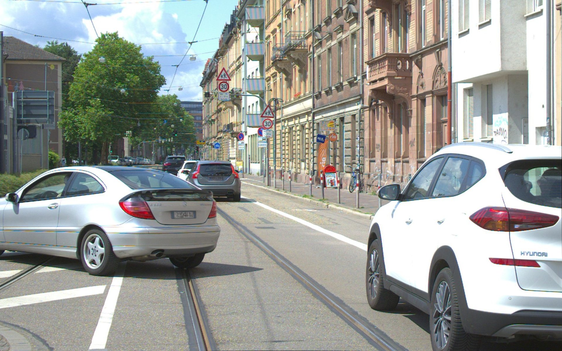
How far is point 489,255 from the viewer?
21.3 feet

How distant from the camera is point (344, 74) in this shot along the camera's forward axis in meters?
47.4

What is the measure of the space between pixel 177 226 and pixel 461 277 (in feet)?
18.9

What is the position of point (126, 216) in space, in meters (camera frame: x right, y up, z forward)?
(-1.87, -0.55, 12.31)

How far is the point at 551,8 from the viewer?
2253cm

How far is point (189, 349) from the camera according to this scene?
26.4 ft

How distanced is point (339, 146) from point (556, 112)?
2732cm

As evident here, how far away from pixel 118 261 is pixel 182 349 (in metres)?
4.60

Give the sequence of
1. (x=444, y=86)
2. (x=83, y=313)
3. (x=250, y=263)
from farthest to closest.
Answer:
(x=444, y=86) → (x=250, y=263) → (x=83, y=313)

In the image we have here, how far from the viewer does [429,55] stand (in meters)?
32.5

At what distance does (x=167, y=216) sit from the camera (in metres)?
12.3

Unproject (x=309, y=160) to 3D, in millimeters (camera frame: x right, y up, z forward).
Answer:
(1817, 705, 59622)

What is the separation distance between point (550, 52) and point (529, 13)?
130 cm

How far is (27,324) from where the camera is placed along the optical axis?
9109mm

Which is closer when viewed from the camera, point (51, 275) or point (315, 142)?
point (51, 275)

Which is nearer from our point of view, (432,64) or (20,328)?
(20,328)

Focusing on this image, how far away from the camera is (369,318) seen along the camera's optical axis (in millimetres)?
9559

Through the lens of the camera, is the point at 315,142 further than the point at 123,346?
Yes

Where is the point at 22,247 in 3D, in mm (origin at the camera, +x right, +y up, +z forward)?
(-3609, -1052, 14105)

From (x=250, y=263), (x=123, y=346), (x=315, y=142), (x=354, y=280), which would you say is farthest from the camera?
(x=315, y=142)

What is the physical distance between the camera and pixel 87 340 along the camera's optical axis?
8.33 m

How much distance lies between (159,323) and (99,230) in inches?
156

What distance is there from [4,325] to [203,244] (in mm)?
3931
